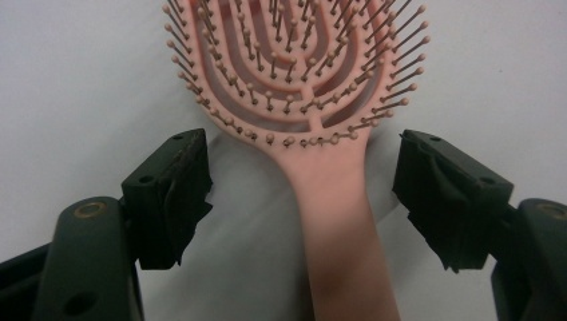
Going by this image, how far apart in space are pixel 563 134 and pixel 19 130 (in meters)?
0.20

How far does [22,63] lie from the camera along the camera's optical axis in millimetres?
102

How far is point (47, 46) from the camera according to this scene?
103 mm

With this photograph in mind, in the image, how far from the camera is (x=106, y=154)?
10.2 cm

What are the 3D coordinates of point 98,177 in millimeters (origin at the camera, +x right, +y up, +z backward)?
(-66, -6, -102)

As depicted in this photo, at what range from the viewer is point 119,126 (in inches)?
4.05

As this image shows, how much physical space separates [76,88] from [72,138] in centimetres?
1.8

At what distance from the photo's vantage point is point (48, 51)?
0.10 m

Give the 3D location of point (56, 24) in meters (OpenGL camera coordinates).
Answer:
(-0.081, 0.049, -0.103)

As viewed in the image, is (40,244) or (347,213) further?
(40,244)

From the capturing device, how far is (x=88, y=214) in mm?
62

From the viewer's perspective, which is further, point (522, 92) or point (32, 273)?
point (522, 92)

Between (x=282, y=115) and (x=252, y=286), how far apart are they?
0.205ft

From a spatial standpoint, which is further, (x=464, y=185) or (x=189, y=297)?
(x=189, y=297)

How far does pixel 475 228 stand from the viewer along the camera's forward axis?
60 mm

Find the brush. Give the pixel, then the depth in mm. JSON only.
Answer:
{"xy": [314, 134], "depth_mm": 78}

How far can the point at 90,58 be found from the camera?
0.10m

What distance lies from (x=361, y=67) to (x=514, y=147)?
7.1cm
